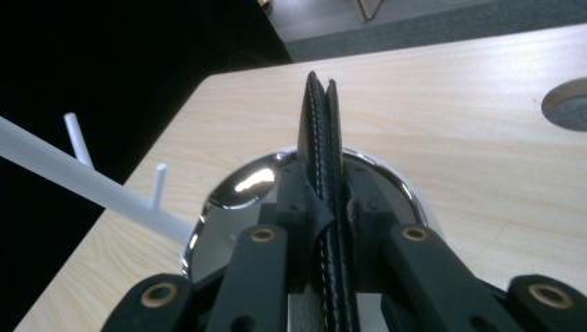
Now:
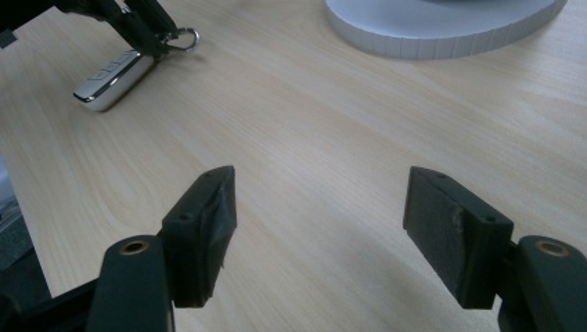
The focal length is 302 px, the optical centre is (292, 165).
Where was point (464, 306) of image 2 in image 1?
on the gripper
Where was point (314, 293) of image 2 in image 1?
out of view
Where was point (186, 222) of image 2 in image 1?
on the gripper
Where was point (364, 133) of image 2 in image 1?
out of view
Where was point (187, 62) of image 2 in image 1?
out of view
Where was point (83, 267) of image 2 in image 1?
out of view
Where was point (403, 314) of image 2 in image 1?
out of view
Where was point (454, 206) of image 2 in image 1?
on the gripper
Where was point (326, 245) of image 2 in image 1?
out of view
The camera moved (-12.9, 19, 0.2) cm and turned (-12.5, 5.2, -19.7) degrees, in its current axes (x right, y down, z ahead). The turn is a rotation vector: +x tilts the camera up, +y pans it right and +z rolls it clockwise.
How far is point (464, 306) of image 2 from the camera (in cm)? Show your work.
In image 1: it moves with the camera, so can't triangulate
Estimated depth ≈ 7.3 cm
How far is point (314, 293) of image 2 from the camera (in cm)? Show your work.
In image 1: out of view, so can't triangulate
Estimated depth ≈ 13.6 cm
